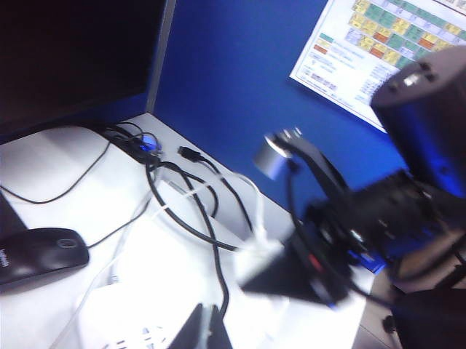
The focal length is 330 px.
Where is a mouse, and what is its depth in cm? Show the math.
Pixel: (41, 254)
Opposite edges: (33, 229), (46, 276)
Apparent size = sqrt((46 - 33)^2 + (276 - 229)^2) = 49 px
True size ≈ 5.5 cm
Depth = focal length * true size / apparent size = 330 * 5.5 / 49 = 37.0 cm
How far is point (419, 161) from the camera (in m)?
0.215
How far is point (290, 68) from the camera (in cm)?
52.6
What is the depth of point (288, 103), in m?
0.556
